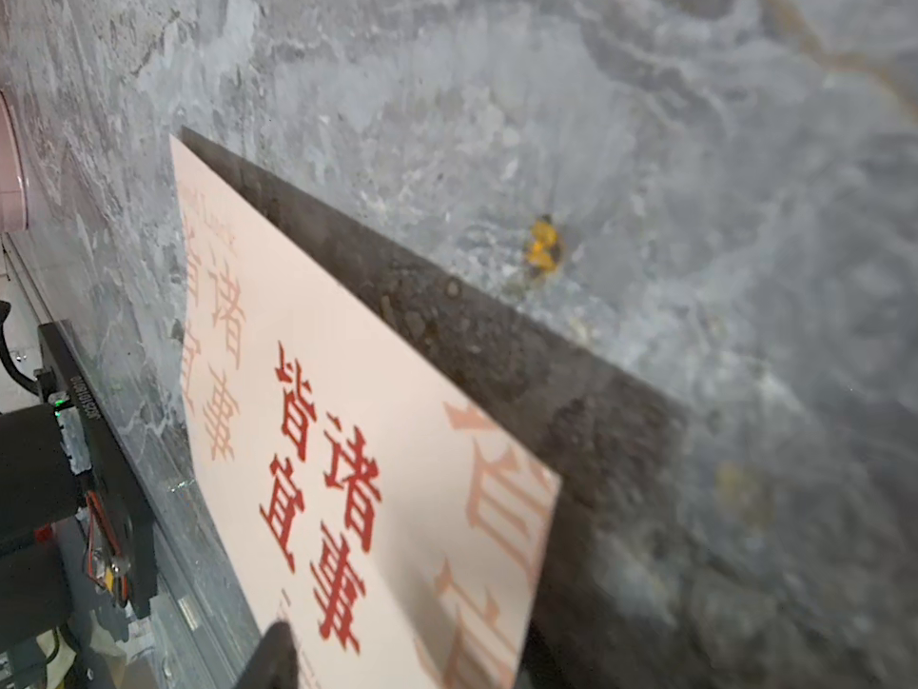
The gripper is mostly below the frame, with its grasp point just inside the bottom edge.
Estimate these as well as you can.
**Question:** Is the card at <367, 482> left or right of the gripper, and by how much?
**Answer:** left by 0.007 meters

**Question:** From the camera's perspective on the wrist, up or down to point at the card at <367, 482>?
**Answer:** up

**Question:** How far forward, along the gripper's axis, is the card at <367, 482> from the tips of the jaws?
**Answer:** 0.020 meters

